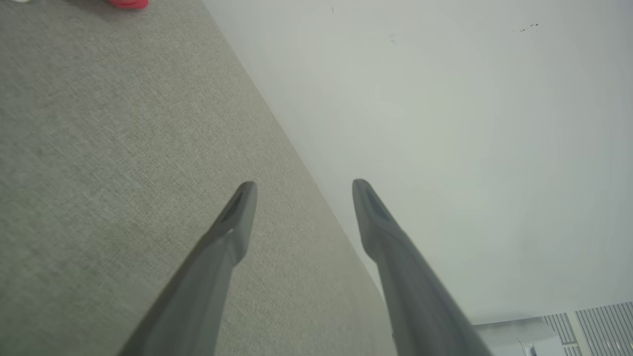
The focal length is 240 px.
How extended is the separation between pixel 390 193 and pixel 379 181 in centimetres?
6.0

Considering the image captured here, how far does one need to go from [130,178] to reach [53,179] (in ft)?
0.139

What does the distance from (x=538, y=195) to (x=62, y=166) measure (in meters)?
0.991

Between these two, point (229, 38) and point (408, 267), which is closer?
point (408, 267)

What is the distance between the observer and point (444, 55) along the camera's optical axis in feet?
1.744

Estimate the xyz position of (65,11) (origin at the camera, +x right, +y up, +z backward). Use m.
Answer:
(-0.180, 0.113, -0.157)

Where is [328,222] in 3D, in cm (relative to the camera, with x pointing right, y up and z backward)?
(2.4, -10.5, -48.3)

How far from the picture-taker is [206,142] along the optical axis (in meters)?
0.244

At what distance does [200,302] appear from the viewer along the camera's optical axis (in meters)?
0.062

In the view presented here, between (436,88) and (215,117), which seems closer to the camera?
(215,117)

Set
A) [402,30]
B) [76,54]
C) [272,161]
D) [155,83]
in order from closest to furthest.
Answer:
[76,54]
[155,83]
[272,161]
[402,30]

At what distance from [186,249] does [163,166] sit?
69mm

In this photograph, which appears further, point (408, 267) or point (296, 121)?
point (296, 121)

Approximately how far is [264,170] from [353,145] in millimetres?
386

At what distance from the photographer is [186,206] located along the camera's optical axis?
0.655 ft

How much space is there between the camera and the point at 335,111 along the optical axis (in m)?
0.619

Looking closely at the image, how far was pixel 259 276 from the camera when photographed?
249 millimetres

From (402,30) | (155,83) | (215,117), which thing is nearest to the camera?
(155,83)

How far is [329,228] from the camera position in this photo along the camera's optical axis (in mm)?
475

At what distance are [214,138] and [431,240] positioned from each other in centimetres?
81.2

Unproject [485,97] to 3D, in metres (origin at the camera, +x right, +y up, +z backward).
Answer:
(0.407, 0.176, -0.570)

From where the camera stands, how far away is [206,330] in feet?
0.202

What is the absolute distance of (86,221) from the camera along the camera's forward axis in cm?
13.7
